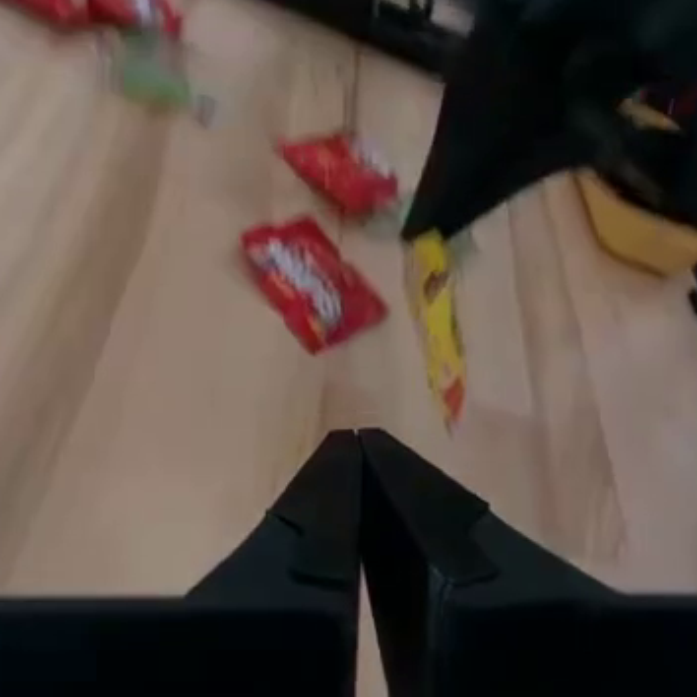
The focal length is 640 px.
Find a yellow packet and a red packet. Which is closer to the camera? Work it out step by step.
Yellow packet: at (432, 282), depth ≈ 25.5 cm
Red packet: at (327, 302), depth ≈ 35.3 cm
Depths: 25.5 < 35.3
Closer: yellow packet
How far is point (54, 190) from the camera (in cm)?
33.7
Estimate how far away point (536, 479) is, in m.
0.349
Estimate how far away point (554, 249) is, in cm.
49.0
